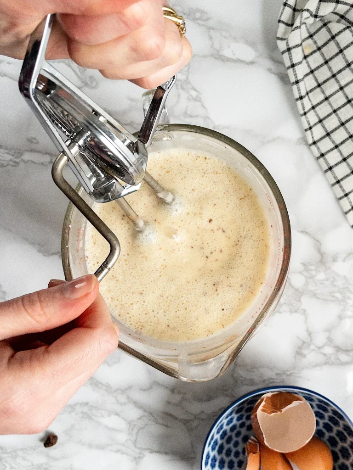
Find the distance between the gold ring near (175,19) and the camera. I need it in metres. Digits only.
0.354
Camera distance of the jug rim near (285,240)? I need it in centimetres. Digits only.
45.0
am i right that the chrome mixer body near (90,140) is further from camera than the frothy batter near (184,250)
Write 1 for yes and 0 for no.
0
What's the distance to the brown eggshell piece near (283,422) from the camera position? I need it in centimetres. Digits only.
47.7
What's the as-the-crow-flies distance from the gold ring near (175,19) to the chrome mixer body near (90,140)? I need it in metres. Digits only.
0.079
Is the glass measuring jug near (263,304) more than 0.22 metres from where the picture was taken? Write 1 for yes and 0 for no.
1
